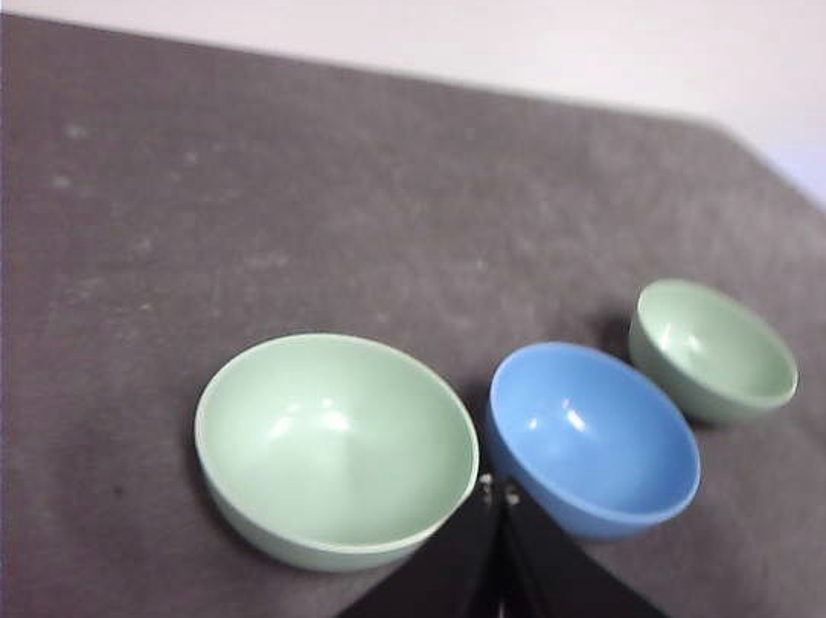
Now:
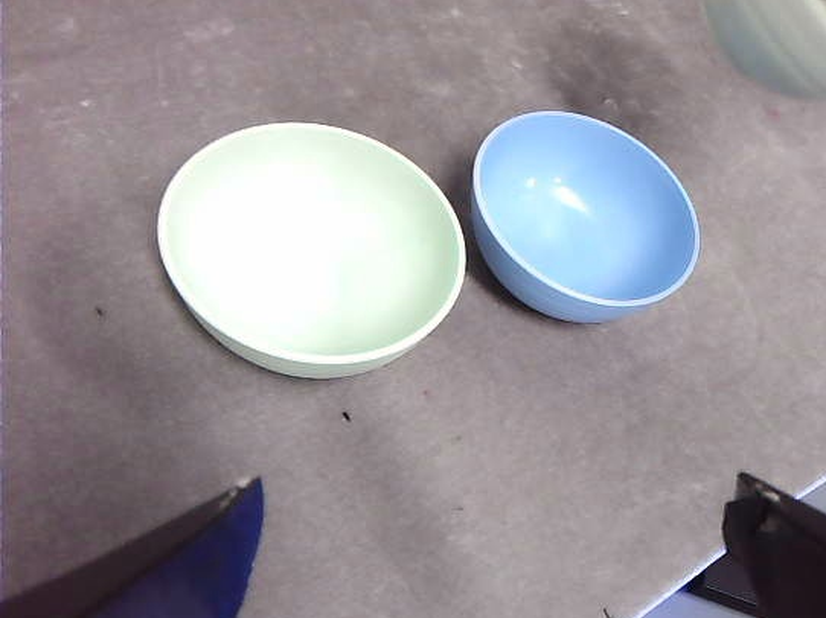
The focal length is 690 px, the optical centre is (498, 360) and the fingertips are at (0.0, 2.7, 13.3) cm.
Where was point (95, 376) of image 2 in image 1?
[99, 554]
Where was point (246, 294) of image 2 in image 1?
[263, 484]
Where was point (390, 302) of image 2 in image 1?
[402, 500]
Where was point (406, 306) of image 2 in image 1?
[417, 505]
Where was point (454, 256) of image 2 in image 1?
[469, 459]
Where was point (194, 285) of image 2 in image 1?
[218, 469]
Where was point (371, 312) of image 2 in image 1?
[381, 509]
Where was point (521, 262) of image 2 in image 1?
[531, 470]
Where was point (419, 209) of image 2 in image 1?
[438, 416]
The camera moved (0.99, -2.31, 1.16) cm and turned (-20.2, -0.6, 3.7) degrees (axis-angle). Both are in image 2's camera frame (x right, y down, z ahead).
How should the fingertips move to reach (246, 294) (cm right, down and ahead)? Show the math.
In image 1: (263, 484)
Lens distortion: small
With the camera's turn undone = (263, 484) rotated by (20.2, 0.6, -3.7) degrees = (273, 253)
Shift in y = 253 - 294 = -41 px
Pixels from centre = 253 - 360 = -107 px
Depth = (focal length × move down - pixels from centre × move ahead) / shift = (690 × (-2.31) - (-107) × 1.16) / (-41) = (-1593.9 - (-124.12)) / (-41) = -1469.78 / (-41) = 35.8 cm
Right of the camera = (x - centre x) × depth / focal length = (246 - 498) × 35.8 / 690 = -13.1 cm
Down from the camera = (y - centre y) × depth / focal length = (294 - 360) × 35.8 / 690 = -3.4 cm
From the fingertips = (right, down, depth) - fingertips = (-13.1, -3.4, 35.8) - (0.0, 2.7, 13.3) = (-13.1, -6.1, 22.5) cm
Would closing now pinch that exact spot? no
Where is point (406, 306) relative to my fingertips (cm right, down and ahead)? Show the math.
In image 1: (417, 505)
Lens distortion: small
With the camera's turn undone = (417, 505) rotated by (20.2, 0.6, -3.7) degrees = (427, 264)
Shift in y = 264 - 306 = -42 px
Pixels from centre = 264 - 360 = -96 px
Depth = (focal length × move down - pixels from centre × move ahead) / shift = (690 × (-2.31) - (-96) × 1.16) / (-42) = (-1593.9 - (-111.36)) / (-42) = -1482.54 / (-42) = 35.3 cm
Right of the camera = (x - centre x) × depth / focal length = (406 - 498) × 35.3 / 690 = -4.7 cm
Down from the camera = (y - centre y) × depth / focal length = (306 - 360) × 35.3 / 690 = -2.8 cm
From the fingertips = (right, down, depth) - fingertips = (-4.7, -2.8, 35.3) - (0.0, 2.7, 13.3) = (-4.7, -5.5, 22.0) cm
Would closing now pinch that exact spot? no
